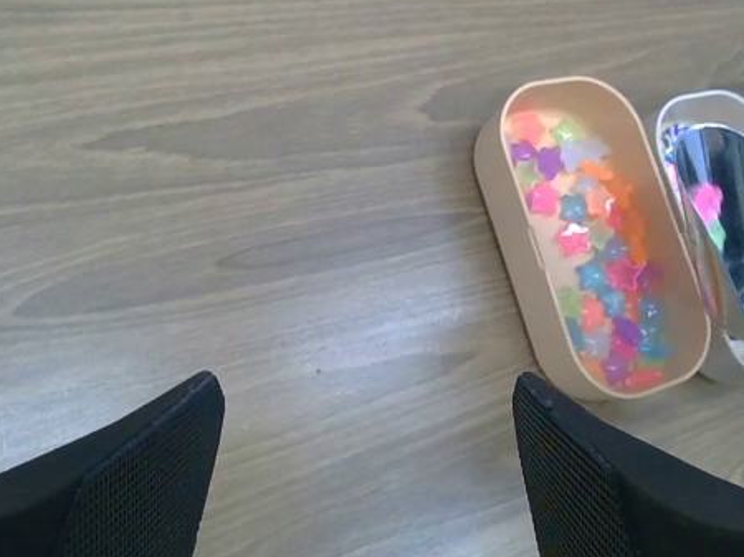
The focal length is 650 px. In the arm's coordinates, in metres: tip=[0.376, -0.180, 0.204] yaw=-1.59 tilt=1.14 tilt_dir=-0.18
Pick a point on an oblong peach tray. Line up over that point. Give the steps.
Oblong peach tray: pixel (582, 99)
Spot straight below the gripper: (252, 430)
Error right in the picture ≈ 0.187 m
Error up in the picture ≈ 0.204 m
Picture right, in the arm's axes = (cos(yaw), sin(yaw)) = (cos(-1.59), sin(-1.59)) = (-0.019, -1.000)
Picture up, in the arm's axes = (-sin(yaw), cos(yaw)) = (1.000, -0.019)
Move = error right × picture right + error up × picture up = 0.187 × (-0.019, -1.000) + 0.204 × (1.000, -0.019) = (0.200, -0.191) m
Goal = tip + move = (0.376, -0.180) + (0.200, -0.191) = (0.576, -0.371) m
Length of the move = √(0.200² + (-0.191)²) = 0.277 m
Lined up before moving (within 0.02 m)? 0.277 ≥ 0.02, so no
